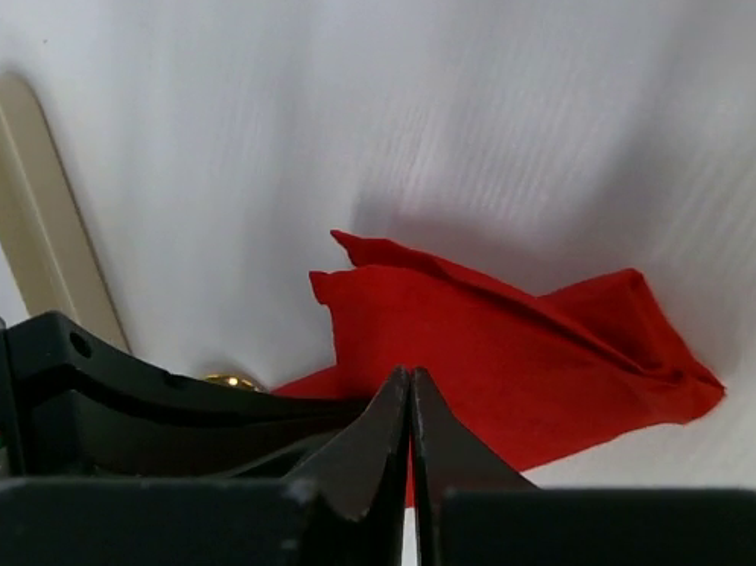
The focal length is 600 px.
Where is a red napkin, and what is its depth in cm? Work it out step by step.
Location: (552, 375)
Endpoints: (333, 338), (722, 388)
Span in the image = √((722 - 333)² + (388 - 338)²) = 392 px
Real span ≈ 13.1 cm
Distance from the camera = focal length · real span / span in the image = 600 · 13.1 / 392 = 20.1 cm
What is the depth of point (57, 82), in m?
0.28
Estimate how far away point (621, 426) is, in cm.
18.5
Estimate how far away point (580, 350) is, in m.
0.18
